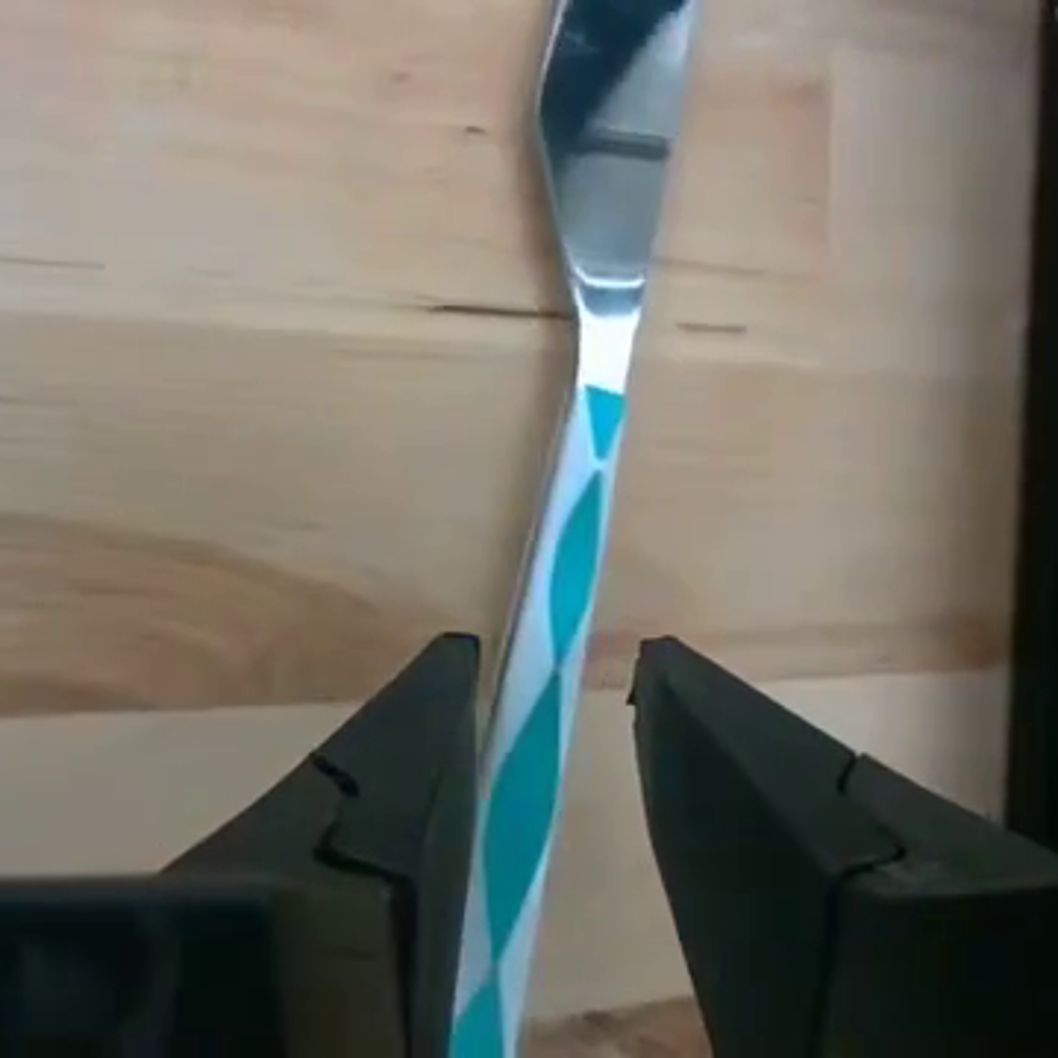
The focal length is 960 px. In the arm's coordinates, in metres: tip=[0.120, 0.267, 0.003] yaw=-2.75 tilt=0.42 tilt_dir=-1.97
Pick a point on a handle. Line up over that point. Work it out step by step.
Handle: pixel (548, 662)
Spot straight below the gripper: (542, 666)
Offset right in the image: about 0.001 m
Offset up in the image: about 0.001 m
Image right, in the arm's axes = (cos(yaw), sin(yaw)) = (cos(-2.75), sin(-2.75)) = (-0.924, -0.382)
Image up, in the arm's axes = (-sin(yaw), cos(yaw)) = (0.382, -0.924)
Move = offset right * image right + offset up * image up = 0.001 * (-0.924, -0.382) + 0.001 * (0.382, -0.924) = (-0.001, -0.001) m
New position = tip + move = (0.120, 0.267) + (-0.001, -0.001) = (0.119, 0.266) m
Length of the move = sqrt((-0.001)^2 + (-0.001)^2) = 0.001 m
Lined up to begin with (within 0.02 m)? 0.001 < 0.02, so yes
